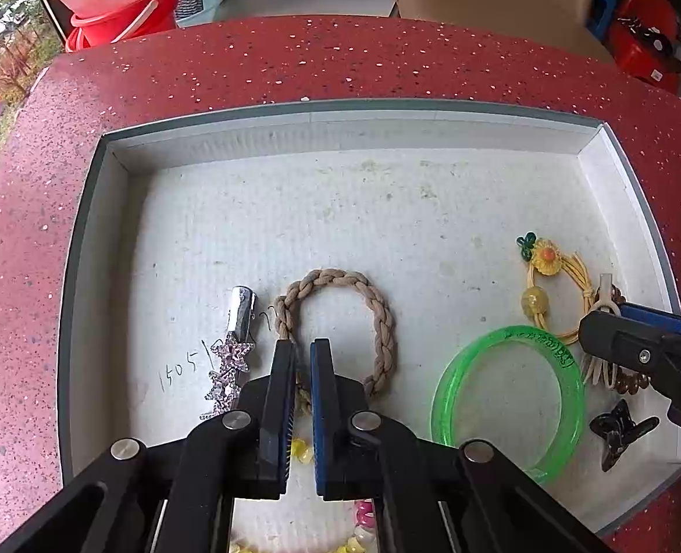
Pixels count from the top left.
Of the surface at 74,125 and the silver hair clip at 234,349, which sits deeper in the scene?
The surface at 74,125.
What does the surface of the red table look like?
It is covered in small pale speckles.
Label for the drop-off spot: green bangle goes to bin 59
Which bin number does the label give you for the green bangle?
The label gives bin 59 for the green bangle.
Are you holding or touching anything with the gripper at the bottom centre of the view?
The jaws are over the lower part of the brown braided loop, but it isn't clear whether they're touching it.
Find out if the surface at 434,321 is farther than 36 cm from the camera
No.
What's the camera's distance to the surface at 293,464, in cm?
12.9 cm.
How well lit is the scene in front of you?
Evenly lit, with soft daylight.
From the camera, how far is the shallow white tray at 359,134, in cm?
17.0 cm.
